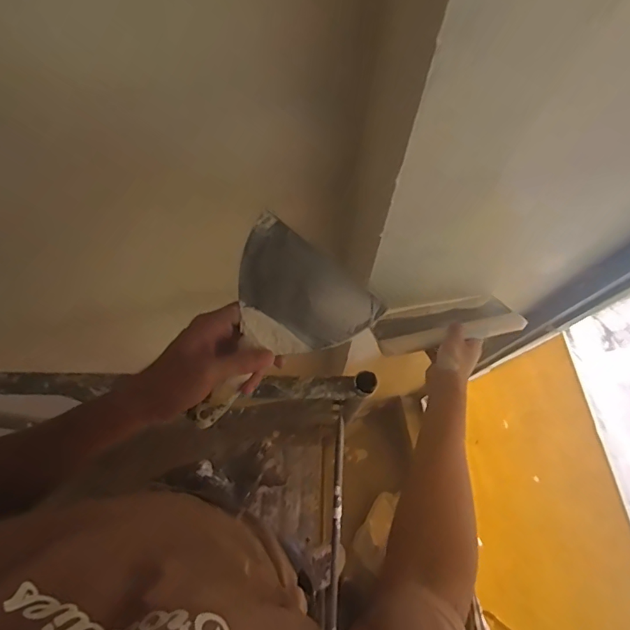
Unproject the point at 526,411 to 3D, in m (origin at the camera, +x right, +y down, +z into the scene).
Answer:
(0.611, 0.279, 1.323)

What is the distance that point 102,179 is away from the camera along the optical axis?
2.333 ft

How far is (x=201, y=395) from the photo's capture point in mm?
419

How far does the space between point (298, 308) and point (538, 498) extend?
118.3 centimetres

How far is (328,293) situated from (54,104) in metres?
0.43

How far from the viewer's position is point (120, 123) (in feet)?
2.16

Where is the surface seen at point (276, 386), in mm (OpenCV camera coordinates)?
(-71, 132, 844)

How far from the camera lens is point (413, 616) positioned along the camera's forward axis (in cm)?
38.9

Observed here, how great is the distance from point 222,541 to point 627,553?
3.129 feet

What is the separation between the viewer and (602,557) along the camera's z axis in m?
1.07

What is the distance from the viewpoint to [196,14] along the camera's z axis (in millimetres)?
632

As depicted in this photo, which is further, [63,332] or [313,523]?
[313,523]

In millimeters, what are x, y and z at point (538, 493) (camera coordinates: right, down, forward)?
(623, 497, 1275)

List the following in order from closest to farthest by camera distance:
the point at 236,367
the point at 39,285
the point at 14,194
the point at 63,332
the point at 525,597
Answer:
1. the point at 236,367
2. the point at 14,194
3. the point at 39,285
4. the point at 63,332
5. the point at 525,597

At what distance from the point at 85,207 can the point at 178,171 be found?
6.39 inches

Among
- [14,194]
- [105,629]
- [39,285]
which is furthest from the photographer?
[39,285]

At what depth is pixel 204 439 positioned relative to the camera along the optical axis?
1.54m

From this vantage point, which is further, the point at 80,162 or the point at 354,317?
the point at 80,162

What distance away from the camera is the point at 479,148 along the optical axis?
45.3 cm

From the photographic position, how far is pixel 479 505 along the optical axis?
1608 mm

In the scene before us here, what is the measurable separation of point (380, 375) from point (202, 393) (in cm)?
183.8

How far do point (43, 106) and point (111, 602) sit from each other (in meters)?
0.55

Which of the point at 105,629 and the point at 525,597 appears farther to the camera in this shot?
the point at 525,597
